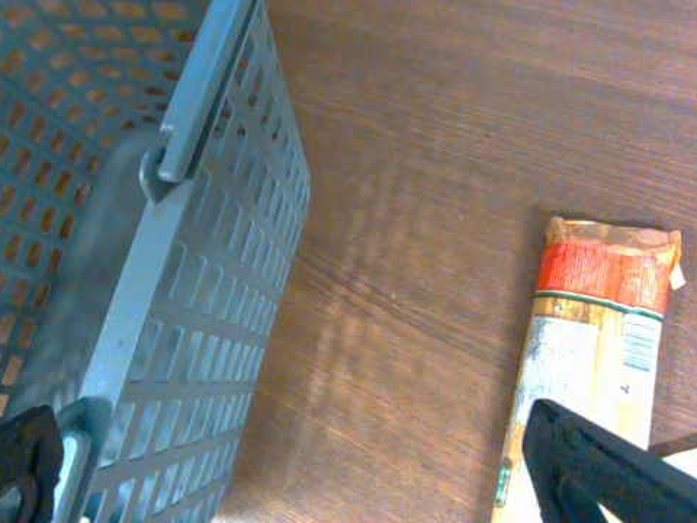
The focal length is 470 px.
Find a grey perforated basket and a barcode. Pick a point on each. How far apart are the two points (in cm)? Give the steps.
Grey perforated basket: pixel (35, 289), depth: about 45.0 cm
Barcode: pixel (641, 329), depth: about 32.9 cm
Gap across the image: about 49.4 cm
Depth gap = 45.0 - 32.9 = 12.1 cm
Distance = sqrt(gap across the image^2 + depth gap^2) = sqrt(49.4^2 + 12.1^2) = 50.9 cm
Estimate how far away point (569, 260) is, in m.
0.35
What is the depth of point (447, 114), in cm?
44.9
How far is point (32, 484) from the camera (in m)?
0.09
